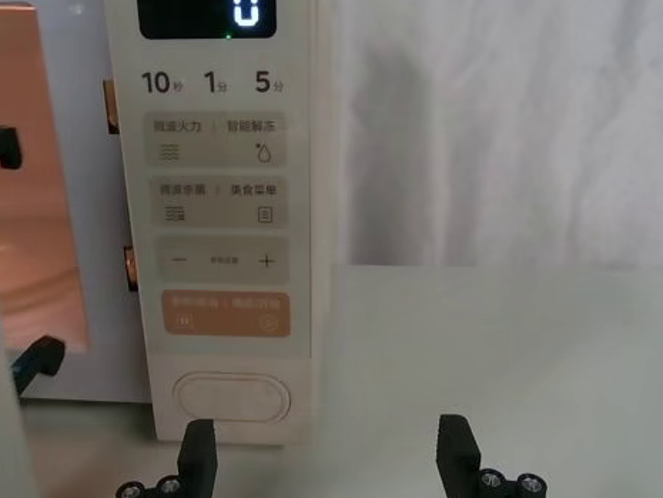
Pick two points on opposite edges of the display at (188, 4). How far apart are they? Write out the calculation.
Physical size ≈ 5.2 cm
Edges: (137, 5), (276, 3)
Size in the image = √((276 - 137)² + (5 - 3)²) = 139 px
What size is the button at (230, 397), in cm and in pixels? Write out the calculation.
Physical size ≈ 5.7 cm
Edges: (174, 397), (290, 397)
Size in the image = 290 - 174 = 116 px
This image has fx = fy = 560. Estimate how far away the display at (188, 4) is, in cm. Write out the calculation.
Distance = focal length · physical size / size in the image = 560 · 5.2 / 139 = 20.9 cm
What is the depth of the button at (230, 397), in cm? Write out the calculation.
Distance = focal length · physical size / size in the image = 560 · 5.7 / 116 = 27.5 cm
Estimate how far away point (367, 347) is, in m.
0.396
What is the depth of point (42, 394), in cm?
31.9
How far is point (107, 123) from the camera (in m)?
0.232
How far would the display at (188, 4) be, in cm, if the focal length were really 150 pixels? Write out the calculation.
Distance = focal length · physical size / size in the image = 150 · 5.2 / 139 = 5.6 cm
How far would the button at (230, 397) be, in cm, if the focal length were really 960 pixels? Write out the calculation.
Distance = focal length · physical size / size in the image = 960 · 5.7 / 116 = 47.2 cm
